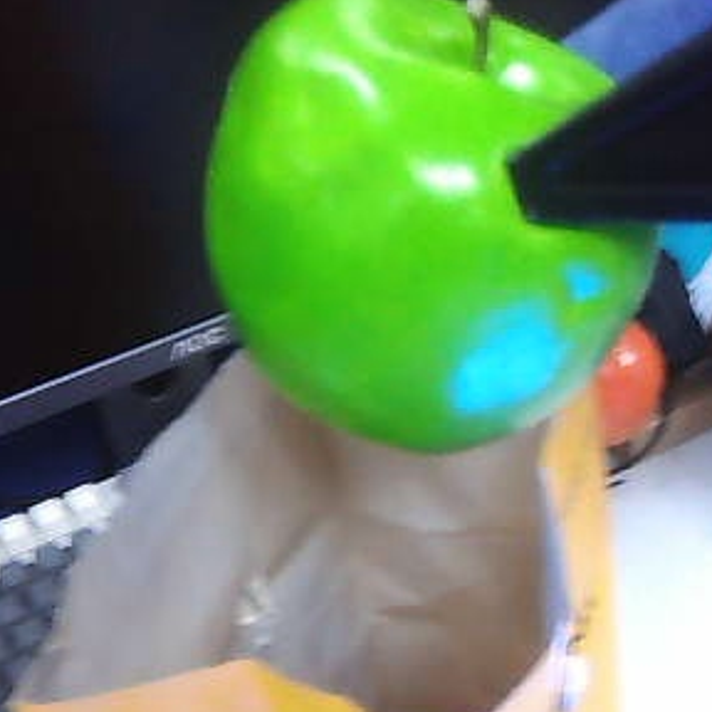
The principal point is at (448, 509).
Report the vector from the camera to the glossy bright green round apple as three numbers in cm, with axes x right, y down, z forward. -0.7, -4.6, 17.2
